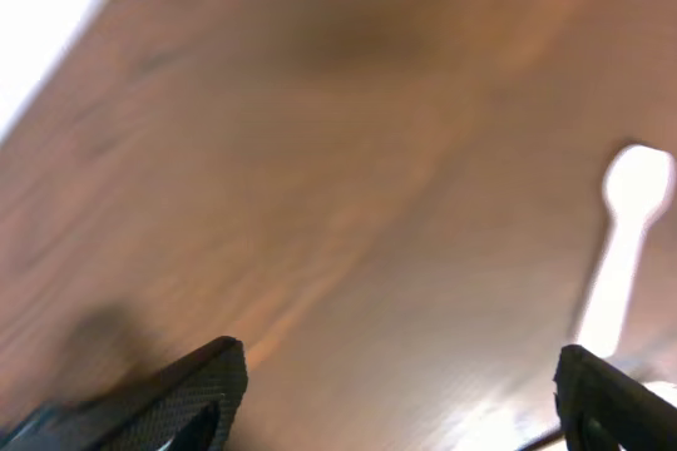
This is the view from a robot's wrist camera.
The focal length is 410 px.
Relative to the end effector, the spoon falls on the right.
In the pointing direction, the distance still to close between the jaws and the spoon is 22 cm.
